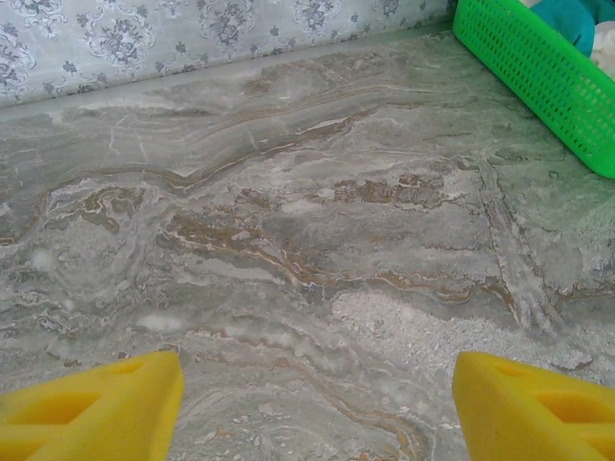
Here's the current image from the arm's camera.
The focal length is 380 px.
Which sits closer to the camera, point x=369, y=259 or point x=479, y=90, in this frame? That would be point x=369, y=259.
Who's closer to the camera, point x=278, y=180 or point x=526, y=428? Point x=526, y=428.
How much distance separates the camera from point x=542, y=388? I'd say 2.8 inches.
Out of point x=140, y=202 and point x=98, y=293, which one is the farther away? Point x=140, y=202 is further.
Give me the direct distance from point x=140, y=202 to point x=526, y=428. That's roughly 13.3 inches.
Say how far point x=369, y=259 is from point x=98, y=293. My estimate is 8.8 inches.
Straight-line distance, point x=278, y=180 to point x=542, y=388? It comes to 12.6 inches.
